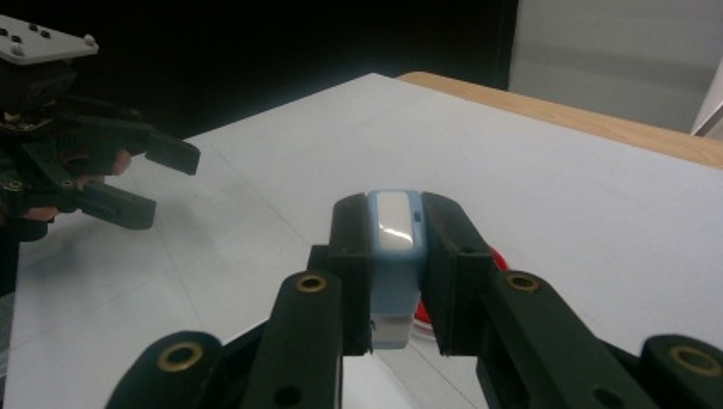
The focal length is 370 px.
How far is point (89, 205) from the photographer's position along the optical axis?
0.718ft

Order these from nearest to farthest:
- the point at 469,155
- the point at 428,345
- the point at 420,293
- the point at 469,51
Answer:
1. the point at 420,293
2. the point at 428,345
3. the point at 469,155
4. the point at 469,51

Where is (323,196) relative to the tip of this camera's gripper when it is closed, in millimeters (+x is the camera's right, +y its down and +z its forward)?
(-43, -13, 230)

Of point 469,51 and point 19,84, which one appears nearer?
point 19,84

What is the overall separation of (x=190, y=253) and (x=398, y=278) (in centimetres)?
25.7

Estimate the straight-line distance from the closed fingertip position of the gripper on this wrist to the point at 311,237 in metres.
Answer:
0.193

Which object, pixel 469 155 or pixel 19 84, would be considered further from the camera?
pixel 469 155

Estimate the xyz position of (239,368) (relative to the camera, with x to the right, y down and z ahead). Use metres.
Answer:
(-0.021, 0.029, 0.064)

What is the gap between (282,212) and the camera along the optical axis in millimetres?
330

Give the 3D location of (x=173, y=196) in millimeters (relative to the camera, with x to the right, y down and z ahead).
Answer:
(-189, -7, 372)

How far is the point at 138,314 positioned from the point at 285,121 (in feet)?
1.009

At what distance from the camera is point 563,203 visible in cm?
29.3

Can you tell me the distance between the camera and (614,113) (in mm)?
1430

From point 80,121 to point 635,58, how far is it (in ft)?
5.351

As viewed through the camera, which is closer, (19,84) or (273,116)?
(19,84)

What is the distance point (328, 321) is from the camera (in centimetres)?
5.9

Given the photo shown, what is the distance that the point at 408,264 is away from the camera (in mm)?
88

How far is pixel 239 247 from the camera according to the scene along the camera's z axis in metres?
0.298

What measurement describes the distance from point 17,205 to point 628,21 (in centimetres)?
165.8

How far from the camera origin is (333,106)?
20.42 inches

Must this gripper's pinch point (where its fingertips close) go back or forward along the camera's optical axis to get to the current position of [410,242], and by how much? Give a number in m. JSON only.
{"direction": "back", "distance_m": 0.024}

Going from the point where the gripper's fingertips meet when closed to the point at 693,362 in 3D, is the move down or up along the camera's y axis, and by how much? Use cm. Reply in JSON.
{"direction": "down", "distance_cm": 1.7}

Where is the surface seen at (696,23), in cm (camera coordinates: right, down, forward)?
(104.8, -56.6, 115.4)

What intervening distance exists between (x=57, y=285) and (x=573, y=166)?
44.2cm

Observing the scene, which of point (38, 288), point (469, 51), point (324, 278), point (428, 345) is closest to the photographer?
point (324, 278)

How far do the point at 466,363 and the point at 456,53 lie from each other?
114.9cm

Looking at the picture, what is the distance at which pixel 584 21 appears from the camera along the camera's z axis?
1.352 metres
